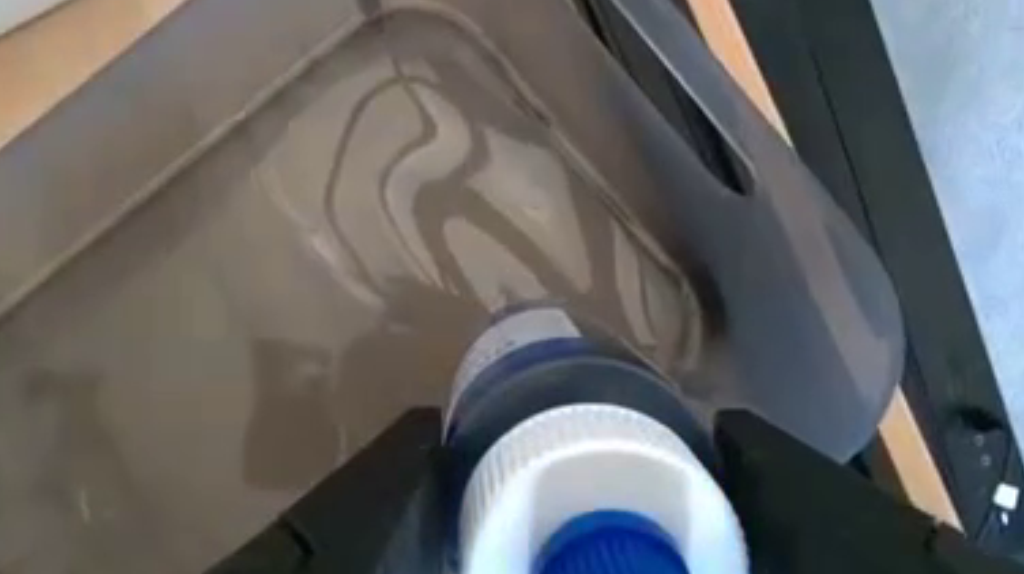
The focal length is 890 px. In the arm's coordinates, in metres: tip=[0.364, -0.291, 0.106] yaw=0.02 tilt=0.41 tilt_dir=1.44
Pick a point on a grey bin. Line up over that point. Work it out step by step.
Grey bin: pixel (205, 333)
Spot straight below the gripper: (588, 449)
Gap right in the image: about -0.078 m
Gap up in the image: about 0.016 m
Image right, in the arm's axes = (cos(yaw), sin(yaw)) = (cos(0.02), sin(0.02)) = (1.000, 0.020)
Image up, in the arm's axes = (-sin(yaw), cos(yaw)) = (-0.020, 1.000)
Move = gap right * image right + gap up * image up = -0.078 * (1.000, 0.020) + 0.016 * (-0.020, 1.000) = (-0.078, 0.014) m
Target = tip + move = (0.364, -0.291) + (-0.078, 0.014) = (0.286, -0.277) m
Length of the move = sqrt((-0.078)^2 + 0.014^2) = 0.079 m
Lined up before the move (within 0.02 m)? 0.079 >= 0.02, so no
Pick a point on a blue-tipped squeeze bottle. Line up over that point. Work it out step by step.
Blue-tipped squeeze bottle: pixel (595, 548)
Spot straight below the gripper: (588, 449)
Gap right in the image: about -0.004 m
Gap up in the image: about -0.006 m
Image right, in the arm's axes = (cos(yaw), sin(yaw)) = (cos(0.02), sin(0.02)) = (1.000, 0.020)
Image up, in the arm's axes = (-sin(yaw), cos(yaw)) = (-0.020, 1.000)
Move = gap right * image right + gap up * image up = -0.004 * (1.000, 0.020) + (-0.006) * (-0.020, 1.000) = (-0.004, -0.006) m
Target = tip + move = (0.364, -0.291) + (-0.004, -0.006) = (0.360, -0.297) m
Length of the move = sqrt((-0.004)^2 + (-0.006)^2) = 0.007 m
Lined up before the move (within 0.02 m)? 0.007 < 0.02, so yes
